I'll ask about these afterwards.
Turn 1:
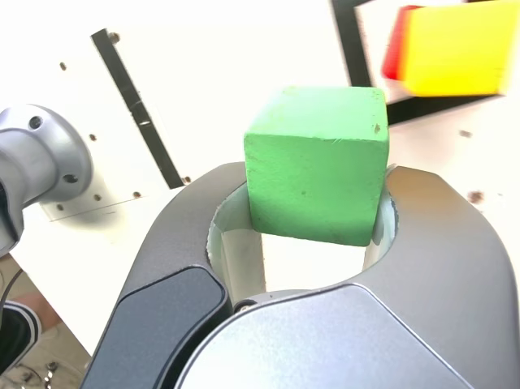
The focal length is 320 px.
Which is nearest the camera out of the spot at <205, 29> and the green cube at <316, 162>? Looks like the green cube at <316, 162>.
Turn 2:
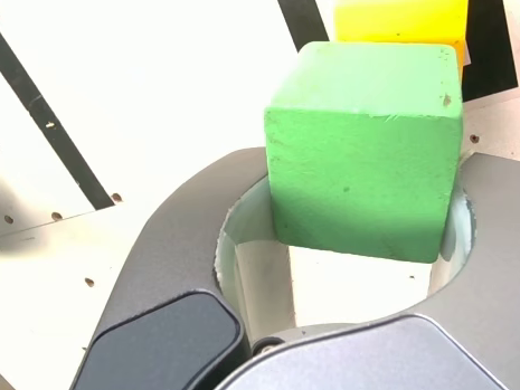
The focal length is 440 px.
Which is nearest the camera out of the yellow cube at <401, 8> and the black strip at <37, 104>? The yellow cube is nearer.
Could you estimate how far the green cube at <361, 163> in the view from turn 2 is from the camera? The camera is 9.0 centimeters from the green cube at <361, 163> in the view from turn 2.
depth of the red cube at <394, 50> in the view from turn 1 Looks like 18.7 centimeters.
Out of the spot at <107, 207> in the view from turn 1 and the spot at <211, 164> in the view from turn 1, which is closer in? The nearer one is the spot at <211, 164> in the view from turn 1.
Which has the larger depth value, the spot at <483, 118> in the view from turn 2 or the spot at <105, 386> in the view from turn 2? The spot at <483, 118> in the view from turn 2.
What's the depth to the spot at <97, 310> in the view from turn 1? Depth: 44.3 centimeters.
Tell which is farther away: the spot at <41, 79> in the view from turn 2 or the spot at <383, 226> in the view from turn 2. The spot at <41, 79> in the view from turn 2 is further.
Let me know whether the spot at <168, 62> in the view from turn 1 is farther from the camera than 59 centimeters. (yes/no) No
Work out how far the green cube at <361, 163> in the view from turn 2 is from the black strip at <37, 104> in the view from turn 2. approx 27.1 centimeters
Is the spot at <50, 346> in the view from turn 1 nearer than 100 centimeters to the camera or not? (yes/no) No
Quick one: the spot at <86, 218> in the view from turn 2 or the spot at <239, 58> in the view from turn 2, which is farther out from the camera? The more distant is the spot at <86, 218> in the view from turn 2.
